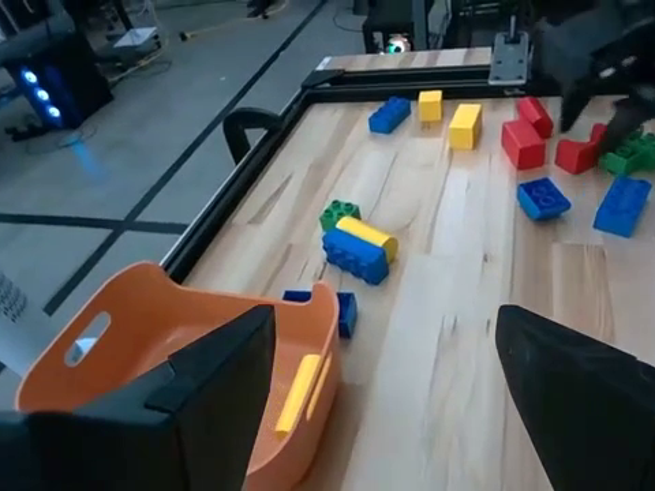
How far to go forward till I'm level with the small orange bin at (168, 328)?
Roughly 254 millimeters.
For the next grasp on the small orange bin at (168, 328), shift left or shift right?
For the small orange bin at (168, 328), it's left.
